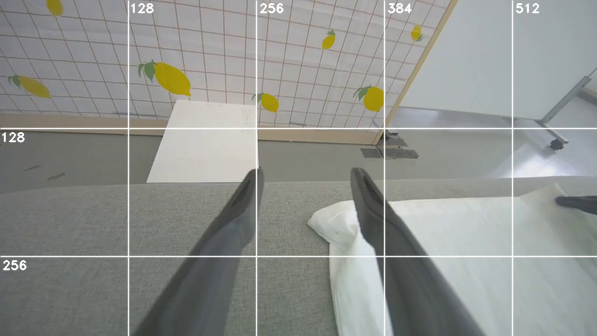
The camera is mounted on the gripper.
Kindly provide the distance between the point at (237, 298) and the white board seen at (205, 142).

452 millimetres

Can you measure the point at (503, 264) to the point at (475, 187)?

119 millimetres

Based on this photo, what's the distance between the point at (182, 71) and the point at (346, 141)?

573 millimetres

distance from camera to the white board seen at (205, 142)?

550 millimetres

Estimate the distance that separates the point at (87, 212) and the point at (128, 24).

489 millimetres

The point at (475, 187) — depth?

300 millimetres

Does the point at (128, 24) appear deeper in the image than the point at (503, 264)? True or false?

true

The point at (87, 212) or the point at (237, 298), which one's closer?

the point at (237, 298)

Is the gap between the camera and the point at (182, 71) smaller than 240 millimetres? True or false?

false

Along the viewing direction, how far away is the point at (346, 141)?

857 millimetres

